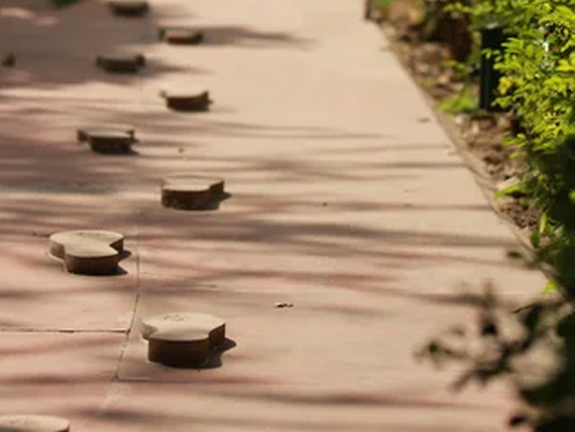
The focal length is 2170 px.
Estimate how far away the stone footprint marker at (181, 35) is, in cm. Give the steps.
Edges: (159, 36), (204, 36)
Physical span across the line of sight ≈ 19.6 cm
Apparent span = 204 − 159 = 45 px
Distance from the camera = focal length × physical span / apparent span = 2170 × 19.6 / 45 = 945.2 cm
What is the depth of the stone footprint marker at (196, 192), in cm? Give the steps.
Edges: (160, 192), (225, 192)
Physical span across the line of sight ≈ 19.4 cm
Apparent span = 225 − 160 = 65 px
Distance from the camera = focal length × physical span / apparent span = 2170 × 19.4 / 65 = 647.7 cm
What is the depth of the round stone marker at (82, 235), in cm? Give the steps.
Edges: (49, 245), (124, 240)
Physical span across the line of sight ≈ 20.3 cm
Apparent span = √((124 − 49)² + (245 − 240)²) = 75 px
Distance from the camera = focal length × physical span / apparent span = 2170 × 20.3 / 75 = 587.3 cm
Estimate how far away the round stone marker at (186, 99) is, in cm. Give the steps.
Edges: (163, 101), (211, 101)
Physical span across the line of sight ≈ 17.5 cm
Apparent span = 211 − 163 = 48 px
Distance from the camera = focal length × physical span / apparent span = 2170 × 17.5 / 48 = 791.1 cm
